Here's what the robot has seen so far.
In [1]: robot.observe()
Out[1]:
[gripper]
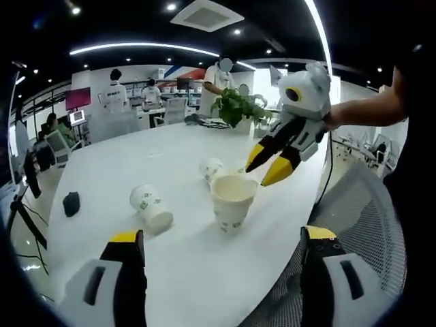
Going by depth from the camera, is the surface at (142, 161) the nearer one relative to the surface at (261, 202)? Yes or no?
No
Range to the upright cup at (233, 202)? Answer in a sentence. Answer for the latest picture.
The distance between the lens and the upright cup at (233, 202) is 20.3 centimetres.
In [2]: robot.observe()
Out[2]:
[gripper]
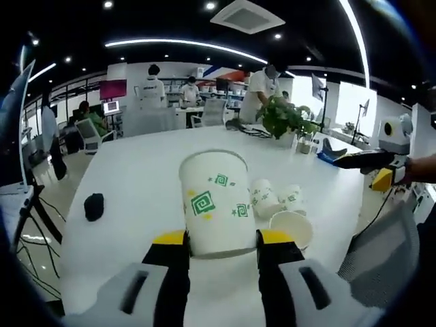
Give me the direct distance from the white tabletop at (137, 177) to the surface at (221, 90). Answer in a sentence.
The actual distance between the white tabletop at (137, 177) and the surface at (221, 90) is close to 413.9 centimetres.
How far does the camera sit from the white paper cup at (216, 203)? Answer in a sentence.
From the lens, the white paper cup at (216, 203) is about 9.4 centimetres away.
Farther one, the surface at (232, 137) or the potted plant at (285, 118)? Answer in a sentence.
Ranking the surface at (232, 137) and the potted plant at (285, 118) by depth, the farther comes out as the surface at (232, 137).
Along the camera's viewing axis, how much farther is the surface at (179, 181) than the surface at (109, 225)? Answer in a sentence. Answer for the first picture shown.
From the camera, the surface at (179, 181) is more distant than the surface at (109, 225) by 18.1 centimetres.
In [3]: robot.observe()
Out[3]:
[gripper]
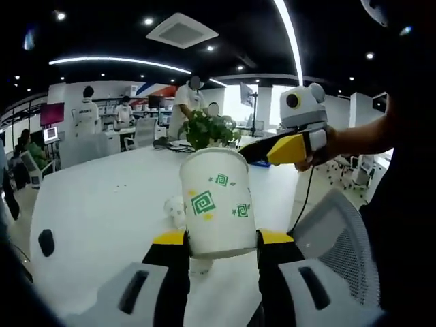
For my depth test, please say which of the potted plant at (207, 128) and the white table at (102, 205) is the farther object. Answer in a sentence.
Of the potted plant at (207, 128) and the white table at (102, 205), the more distant from the viewpoint is the potted plant.
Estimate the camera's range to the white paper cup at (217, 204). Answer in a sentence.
Relative to the camera, the white paper cup at (217, 204) sits at a depth of 9.4 centimetres.
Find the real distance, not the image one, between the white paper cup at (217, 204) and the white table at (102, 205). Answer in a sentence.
The distance separating the white paper cup at (217, 204) and the white table at (102, 205) is roughly 49.6 centimetres.
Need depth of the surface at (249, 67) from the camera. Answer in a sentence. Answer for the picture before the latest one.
The z-distance from the camera to the surface at (249, 67) is 526.4 centimetres.
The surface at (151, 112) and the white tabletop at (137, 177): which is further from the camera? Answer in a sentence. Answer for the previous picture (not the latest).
Between the surface at (151, 112) and the white tabletop at (137, 177), the one lying at greater depth is the surface at (151, 112).
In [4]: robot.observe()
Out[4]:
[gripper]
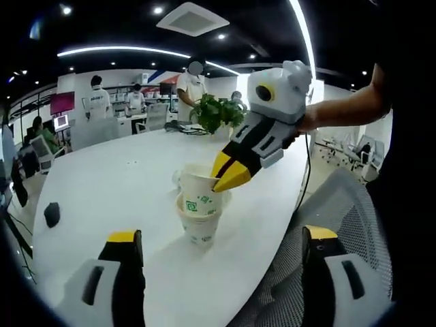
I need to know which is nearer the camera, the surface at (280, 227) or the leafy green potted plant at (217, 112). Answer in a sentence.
When the surface at (280, 227) and the leafy green potted plant at (217, 112) are compared by distance to the camera, the closer is the surface at (280, 227).
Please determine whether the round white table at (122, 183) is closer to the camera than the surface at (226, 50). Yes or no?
Yes
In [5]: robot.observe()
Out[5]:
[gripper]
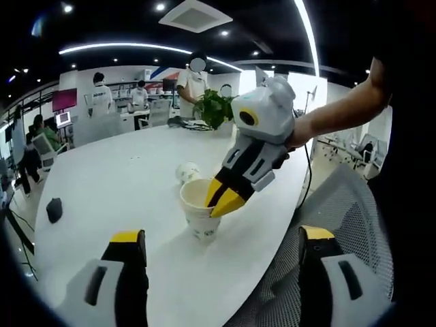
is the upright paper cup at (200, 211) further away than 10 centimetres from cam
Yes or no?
Yes
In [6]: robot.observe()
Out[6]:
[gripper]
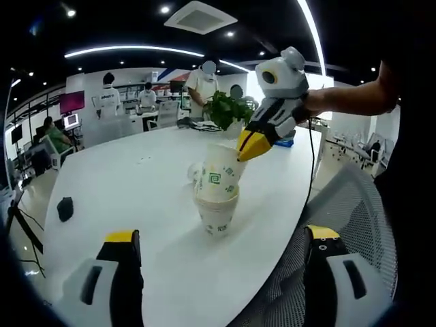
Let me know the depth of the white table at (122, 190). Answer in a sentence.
The distance from the camera to the white table at (122, 190) is 35.4 centimetres.
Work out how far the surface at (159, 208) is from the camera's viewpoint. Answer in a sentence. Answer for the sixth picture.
Relative to the camera, the surface at (159, 208) sits at a depth of 31.2 centimetres.
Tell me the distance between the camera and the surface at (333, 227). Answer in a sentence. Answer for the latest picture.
The distance from the camera to the surface at (333, 227) comes out to 21.2 centimetres.
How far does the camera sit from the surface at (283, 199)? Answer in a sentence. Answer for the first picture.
Looking through the camera, the surface at (283, 199) is about 34.6 centimetres away.
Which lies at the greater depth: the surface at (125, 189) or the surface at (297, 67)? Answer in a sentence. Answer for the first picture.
Between the surface at (297, 67) and the surface at (125, 189), the one that lies farther from the camera is the surface at (297, 67).
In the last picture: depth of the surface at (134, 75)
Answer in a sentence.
In camera coordinates, the surface at (134, 75) has a depth of 388.4 centimetres.
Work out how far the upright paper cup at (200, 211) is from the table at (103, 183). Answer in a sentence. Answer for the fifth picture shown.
A string stretched from the upright paper cup at (200, 211) to the table at (103, 183) would measure 39.3 centimetres.
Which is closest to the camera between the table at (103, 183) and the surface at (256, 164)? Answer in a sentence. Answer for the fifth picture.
Of the table at (103, 183) and the surface at (256, 164), nearest the camera position is the surface at (256, 164).
